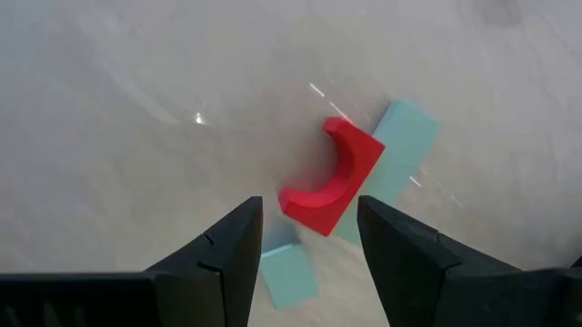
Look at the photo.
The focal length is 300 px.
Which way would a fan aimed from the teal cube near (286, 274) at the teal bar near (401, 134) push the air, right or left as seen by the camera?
right
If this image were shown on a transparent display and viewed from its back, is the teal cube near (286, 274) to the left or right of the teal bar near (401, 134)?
right
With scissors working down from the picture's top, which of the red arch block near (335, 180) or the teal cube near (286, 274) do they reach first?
the red arch block
